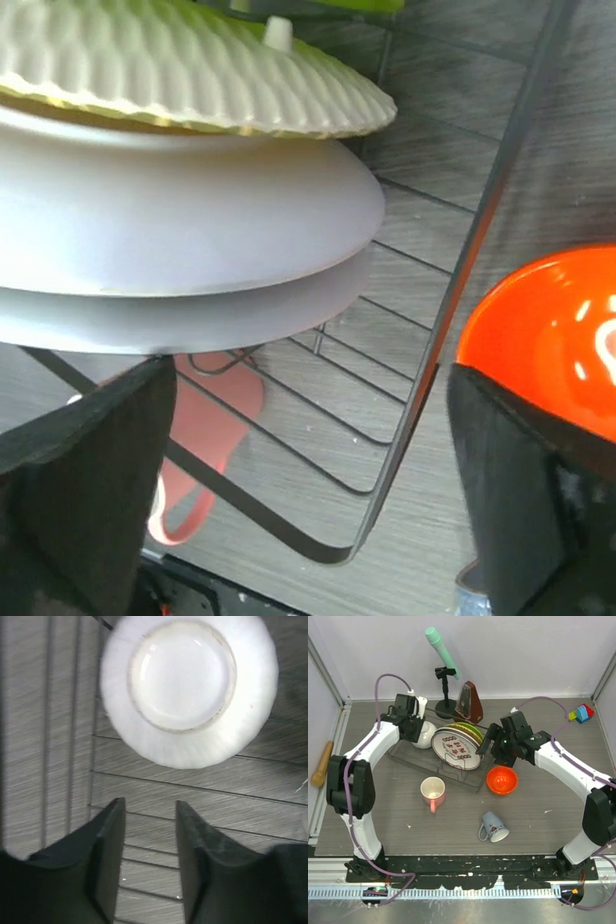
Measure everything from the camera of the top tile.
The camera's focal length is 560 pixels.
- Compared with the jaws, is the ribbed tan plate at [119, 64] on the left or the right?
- Left
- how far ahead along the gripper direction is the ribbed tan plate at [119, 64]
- 1.9 inches
